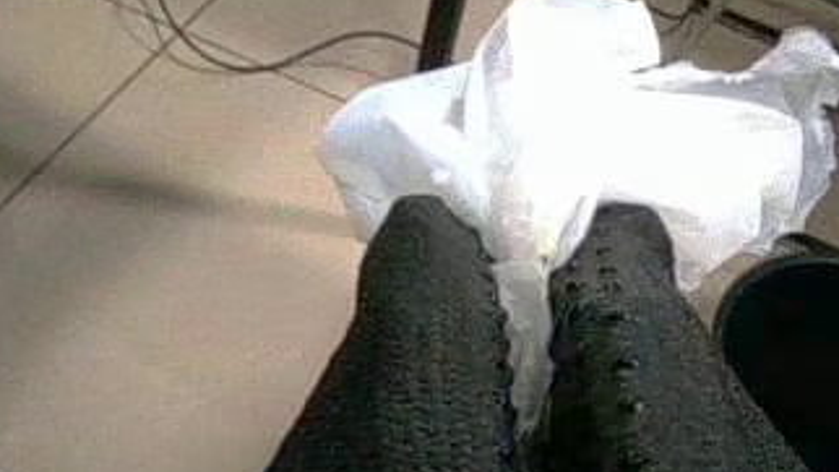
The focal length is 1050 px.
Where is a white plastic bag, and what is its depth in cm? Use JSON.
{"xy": [561, 123], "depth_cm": 9.1}
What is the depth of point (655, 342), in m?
0.071
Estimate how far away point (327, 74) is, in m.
1.177
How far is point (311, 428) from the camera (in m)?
0.066
